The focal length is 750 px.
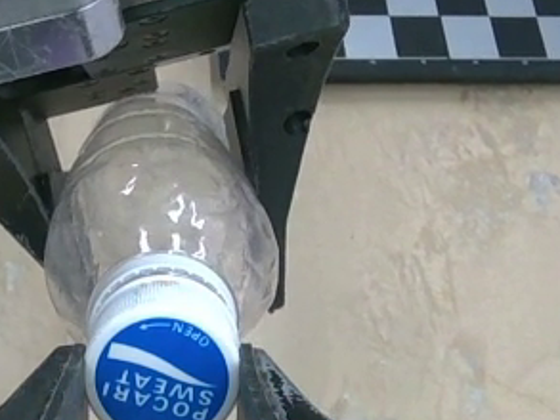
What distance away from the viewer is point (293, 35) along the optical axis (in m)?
0.16

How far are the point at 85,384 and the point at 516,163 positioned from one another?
0.45 meters

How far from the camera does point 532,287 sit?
0.50 metres

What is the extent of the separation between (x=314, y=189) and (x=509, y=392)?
0.17 meters

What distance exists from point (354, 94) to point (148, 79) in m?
0.34

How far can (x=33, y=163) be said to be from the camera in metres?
0.20

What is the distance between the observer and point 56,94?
0.684 ft

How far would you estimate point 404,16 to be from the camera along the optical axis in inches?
21.68

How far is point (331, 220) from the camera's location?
1.619 ft

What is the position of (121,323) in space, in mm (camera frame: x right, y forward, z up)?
(-28, 130, -20)

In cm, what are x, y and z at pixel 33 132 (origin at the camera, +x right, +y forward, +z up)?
(-7.1, 21.0, 2.2)

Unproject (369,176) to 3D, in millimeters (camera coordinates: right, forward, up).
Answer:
(57, 513, 21)

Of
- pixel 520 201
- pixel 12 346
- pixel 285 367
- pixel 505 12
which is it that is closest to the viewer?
pixel 12 346

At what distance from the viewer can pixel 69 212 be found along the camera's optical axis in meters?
0.18

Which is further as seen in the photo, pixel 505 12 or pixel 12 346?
pixel 505 12

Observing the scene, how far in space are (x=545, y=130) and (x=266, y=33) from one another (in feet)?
1.43

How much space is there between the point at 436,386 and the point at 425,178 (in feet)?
0.46

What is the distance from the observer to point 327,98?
0.53 metres

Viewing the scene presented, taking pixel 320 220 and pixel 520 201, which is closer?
pixel 320 220

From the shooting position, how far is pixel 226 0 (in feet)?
0.53

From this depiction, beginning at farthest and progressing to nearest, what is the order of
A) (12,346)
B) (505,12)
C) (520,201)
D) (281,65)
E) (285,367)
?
(505,12) > (520,201) > (285,367) > (12,346) > (281,65)

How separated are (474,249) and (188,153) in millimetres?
354

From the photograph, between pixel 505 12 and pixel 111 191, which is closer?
pixel 111 191
